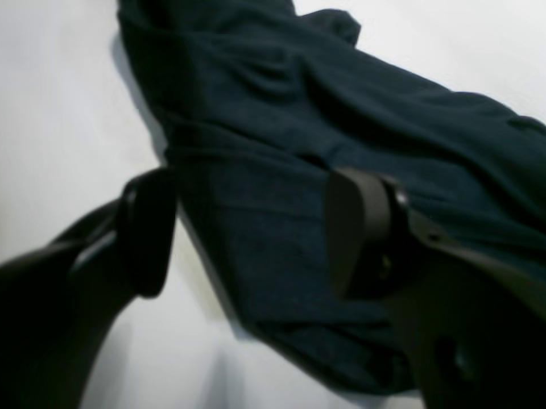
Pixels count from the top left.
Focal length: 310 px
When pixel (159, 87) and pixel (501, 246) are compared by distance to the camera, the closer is pixel (159, 87).
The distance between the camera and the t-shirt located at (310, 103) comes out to 0.230 m.
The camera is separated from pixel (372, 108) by 0.237 m.
